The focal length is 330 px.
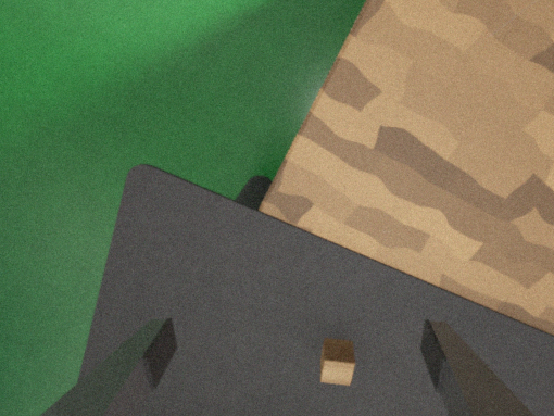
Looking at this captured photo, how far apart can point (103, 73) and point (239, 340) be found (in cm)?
94.8

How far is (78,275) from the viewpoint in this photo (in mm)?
1235

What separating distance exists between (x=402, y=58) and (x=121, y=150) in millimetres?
1014

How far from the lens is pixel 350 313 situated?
224 millimetres

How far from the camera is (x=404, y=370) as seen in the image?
238 millimetres

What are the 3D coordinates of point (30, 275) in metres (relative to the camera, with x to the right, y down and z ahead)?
(-0.839, 0.236, 1.261)

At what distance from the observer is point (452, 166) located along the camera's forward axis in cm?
17.9

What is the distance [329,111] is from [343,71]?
0.070 ft

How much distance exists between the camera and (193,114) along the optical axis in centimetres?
96.2

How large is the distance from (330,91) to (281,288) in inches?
5.08

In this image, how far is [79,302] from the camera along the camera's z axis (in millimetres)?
1283

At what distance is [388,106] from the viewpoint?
0.172 meters

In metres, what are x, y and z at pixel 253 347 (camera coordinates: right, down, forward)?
(-0.015, 0.103, 0.247)

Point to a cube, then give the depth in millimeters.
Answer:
[337, 361], 215 millimeters

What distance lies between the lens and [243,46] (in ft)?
2.872
